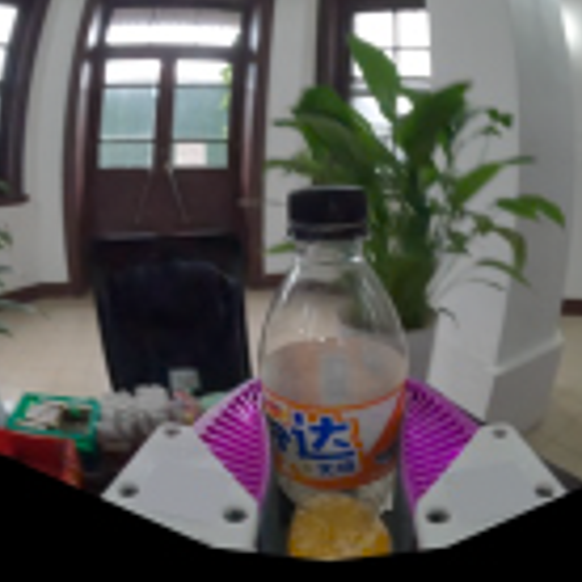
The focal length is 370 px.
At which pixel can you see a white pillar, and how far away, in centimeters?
[491, 94], 93.9 centimeters

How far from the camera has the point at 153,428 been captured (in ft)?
1.385

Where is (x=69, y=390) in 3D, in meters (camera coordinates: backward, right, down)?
(-1.606, -1.155, 0.566)

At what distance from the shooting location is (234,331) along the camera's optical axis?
908mm

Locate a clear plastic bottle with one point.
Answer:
(335, 369)

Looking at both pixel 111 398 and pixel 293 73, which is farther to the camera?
pixel 293 73

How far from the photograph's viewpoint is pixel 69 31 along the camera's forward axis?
7.269 feet

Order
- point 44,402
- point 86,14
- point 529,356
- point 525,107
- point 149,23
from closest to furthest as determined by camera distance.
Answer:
point 44,402, point 525,107, point 529,356, point 86,14, point 149,23

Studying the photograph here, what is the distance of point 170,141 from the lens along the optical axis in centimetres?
317.0

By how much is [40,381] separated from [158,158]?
2.370 meters

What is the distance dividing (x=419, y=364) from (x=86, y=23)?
11.952ft

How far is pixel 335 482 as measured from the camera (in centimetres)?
11.3

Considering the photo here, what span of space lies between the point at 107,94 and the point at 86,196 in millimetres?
992

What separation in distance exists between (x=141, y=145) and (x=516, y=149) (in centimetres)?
321.9

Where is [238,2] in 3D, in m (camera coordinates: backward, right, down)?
(-2.795, -0.621, -2.795)

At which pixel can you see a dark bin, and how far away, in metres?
(166, 318), 0.868 metres

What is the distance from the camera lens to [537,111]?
0.896 metres

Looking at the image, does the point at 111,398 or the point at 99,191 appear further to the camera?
the point at 99,191

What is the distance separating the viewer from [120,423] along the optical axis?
1.353 ft

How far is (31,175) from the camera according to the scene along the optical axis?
2.564 m

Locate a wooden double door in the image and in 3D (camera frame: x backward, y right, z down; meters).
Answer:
(175, 115), at (-3.107, -1.152, -1.606)
